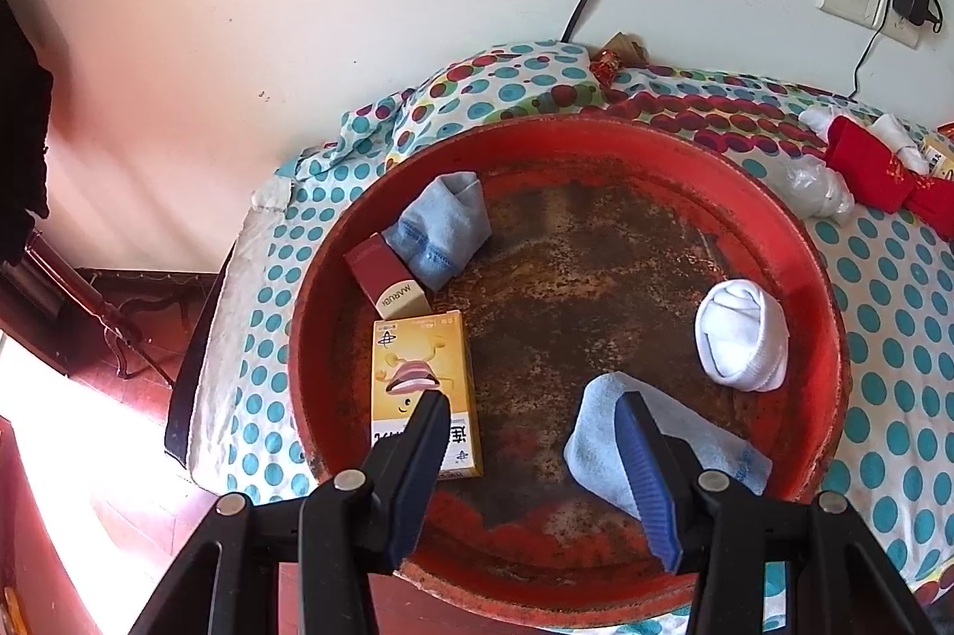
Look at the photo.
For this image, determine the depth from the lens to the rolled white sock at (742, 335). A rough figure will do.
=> It's about 19 cm away.
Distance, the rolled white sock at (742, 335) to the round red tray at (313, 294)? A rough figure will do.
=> Somewhere around 24 cm.
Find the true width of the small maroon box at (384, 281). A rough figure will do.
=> 3 cm or so.
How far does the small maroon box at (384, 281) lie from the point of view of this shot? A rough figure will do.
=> I'd say 24 cm.
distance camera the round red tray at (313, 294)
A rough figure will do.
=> I'd estimate 22 cm.
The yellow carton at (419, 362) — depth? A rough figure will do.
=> The camera is 20 cm from the yellow carton at (419, 362).
